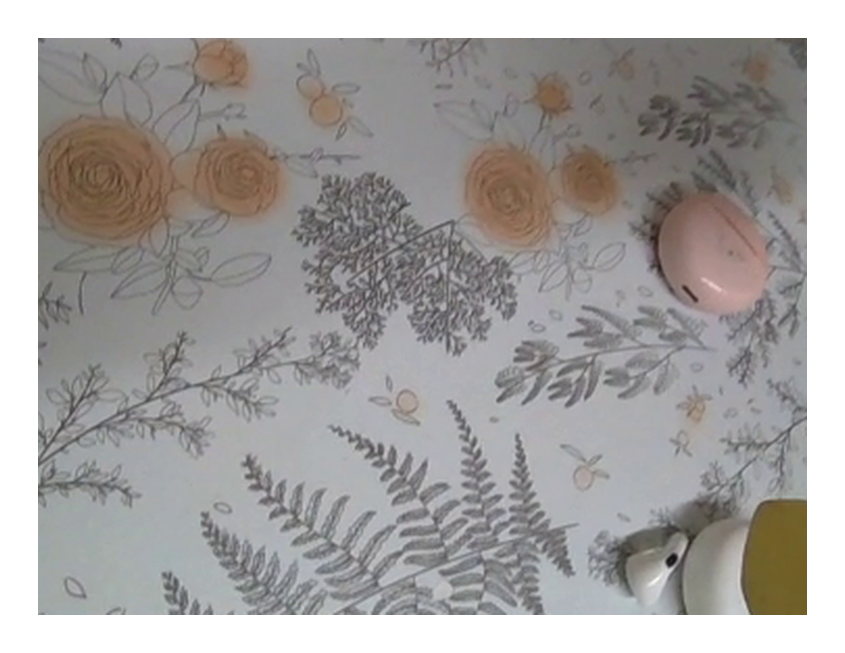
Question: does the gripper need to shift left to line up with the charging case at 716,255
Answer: nope

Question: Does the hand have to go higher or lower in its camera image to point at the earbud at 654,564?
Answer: down

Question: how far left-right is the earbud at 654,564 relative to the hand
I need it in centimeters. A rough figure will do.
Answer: right by 10 centimeters

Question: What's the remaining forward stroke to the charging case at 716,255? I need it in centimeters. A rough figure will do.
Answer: 21 centimeters

